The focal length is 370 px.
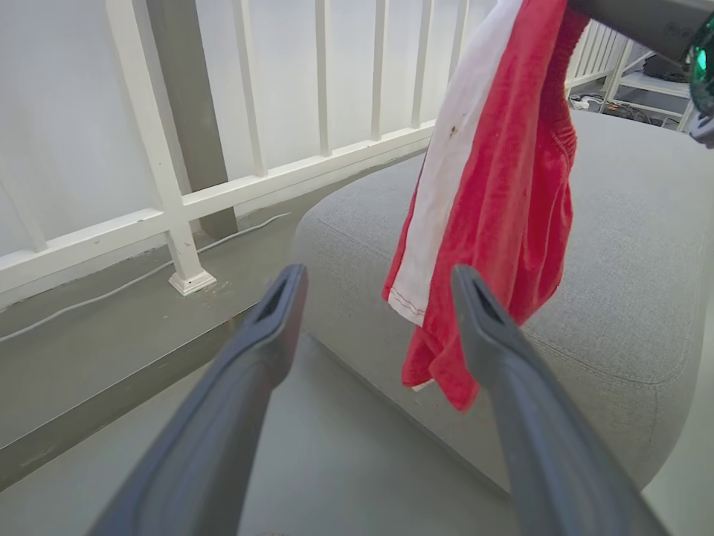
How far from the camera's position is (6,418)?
53.3cm

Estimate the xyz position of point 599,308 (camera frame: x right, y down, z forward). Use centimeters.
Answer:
(25.9, 4.3, 37.6)

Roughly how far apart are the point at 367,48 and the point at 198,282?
912 millimetres

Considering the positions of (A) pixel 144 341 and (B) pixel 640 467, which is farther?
(A) pixel 144 341

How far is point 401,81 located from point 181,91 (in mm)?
709

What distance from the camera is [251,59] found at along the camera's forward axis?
67.1 cm

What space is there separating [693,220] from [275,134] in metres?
0.967

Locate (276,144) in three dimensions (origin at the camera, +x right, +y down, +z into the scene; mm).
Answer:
(-238, -367, 1066)

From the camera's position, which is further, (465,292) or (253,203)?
(253,203)

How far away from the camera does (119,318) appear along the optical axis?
2.317ft

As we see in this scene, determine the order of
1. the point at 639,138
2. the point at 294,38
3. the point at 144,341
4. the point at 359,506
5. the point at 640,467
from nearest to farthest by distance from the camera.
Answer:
the point at 640,467
the point at 359,506
the point at 144,341
the point at 639,138
the point at 294,38

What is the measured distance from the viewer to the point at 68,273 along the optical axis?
79.1 cm

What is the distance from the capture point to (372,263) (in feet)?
1.587

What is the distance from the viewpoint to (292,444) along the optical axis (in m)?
0.600

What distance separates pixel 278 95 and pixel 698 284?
1011mm

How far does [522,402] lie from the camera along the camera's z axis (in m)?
0.071

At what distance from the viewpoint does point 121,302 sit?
0.740 metres

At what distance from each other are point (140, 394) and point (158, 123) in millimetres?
465

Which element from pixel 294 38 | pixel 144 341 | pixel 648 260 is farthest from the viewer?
pixel 294 38

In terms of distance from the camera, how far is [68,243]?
57.8 centimetres

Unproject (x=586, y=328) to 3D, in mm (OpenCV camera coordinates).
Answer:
(236, 62, 363)

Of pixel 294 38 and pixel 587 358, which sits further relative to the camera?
pixel 294 38

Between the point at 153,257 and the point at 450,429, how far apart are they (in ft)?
2.488
